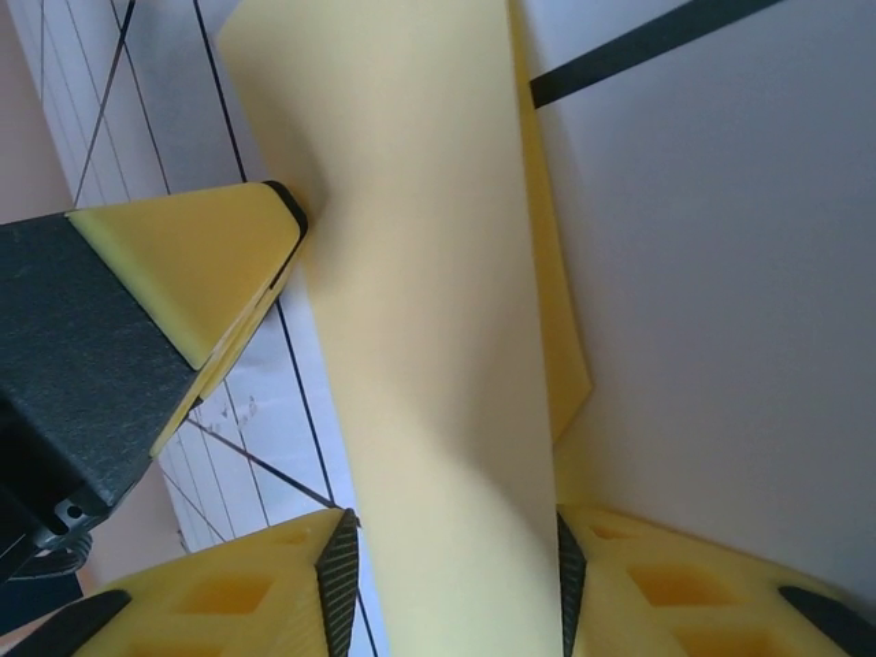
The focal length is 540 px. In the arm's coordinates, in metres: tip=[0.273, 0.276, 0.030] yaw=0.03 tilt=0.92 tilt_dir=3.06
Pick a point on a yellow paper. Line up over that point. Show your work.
Yellow paper: at (381, 103)
Spot straight below the gripper: (523, 491)
Offset right in the image ≈ -0.039 m
Offset up in the image ≈ 0.070 m
Image right, in the arm's axes = (cos(yaw), sin(yaw)) = (cos(0.03), sin(0.03)) = (1.000, 0.030)
Image up, in the arm's axes = (-sin(yaw), cos(yaw)) = (-0.030, 1.000)
Move = offset right × image right + offset up × image up = -0.039 × (1.000, 0.030) + 0.070 × (-0.030, 1.000) = (-0.041, 0.069) m
Goal = tip + move = (0.273, 0.276) + (-0.041, 0.069) = (0.232, 0.345) m
Distance to move = √((-0.041)² + 0.069²) = 0.080 m
Lined up to begin with (within 0.02 m)? 0.080 ≥ 0.02, so no
